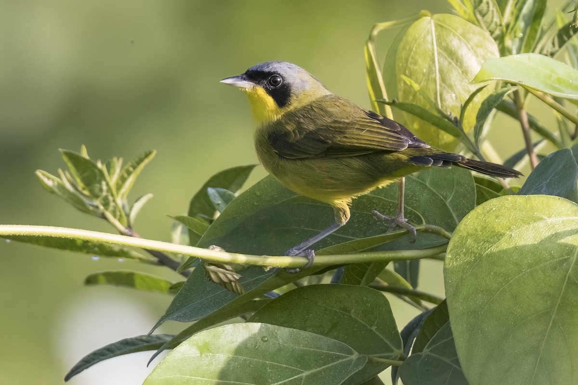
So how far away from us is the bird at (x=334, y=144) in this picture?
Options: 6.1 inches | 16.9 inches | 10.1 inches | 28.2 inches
16.9 inches
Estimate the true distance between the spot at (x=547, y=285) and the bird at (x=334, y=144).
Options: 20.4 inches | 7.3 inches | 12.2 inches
7.3 inches
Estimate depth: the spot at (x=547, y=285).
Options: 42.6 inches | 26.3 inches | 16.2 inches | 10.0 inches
10.0 inches
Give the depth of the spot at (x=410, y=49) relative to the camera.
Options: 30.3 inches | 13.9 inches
13.9 inches
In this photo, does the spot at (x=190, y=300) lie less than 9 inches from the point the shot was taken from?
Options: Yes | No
No
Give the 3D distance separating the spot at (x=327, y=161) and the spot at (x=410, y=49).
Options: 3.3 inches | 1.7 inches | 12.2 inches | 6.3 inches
3.3 inches
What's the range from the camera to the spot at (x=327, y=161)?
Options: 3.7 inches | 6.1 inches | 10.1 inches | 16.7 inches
16.7 inches
